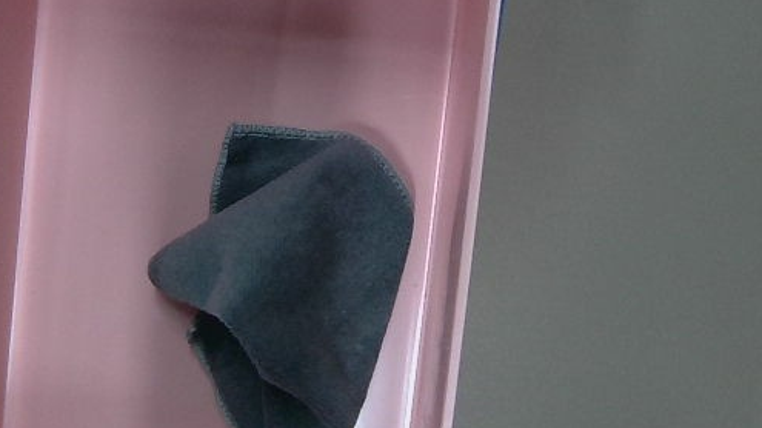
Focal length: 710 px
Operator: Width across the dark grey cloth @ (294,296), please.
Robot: 12 cm
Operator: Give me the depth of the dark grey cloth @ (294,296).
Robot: 33 cm
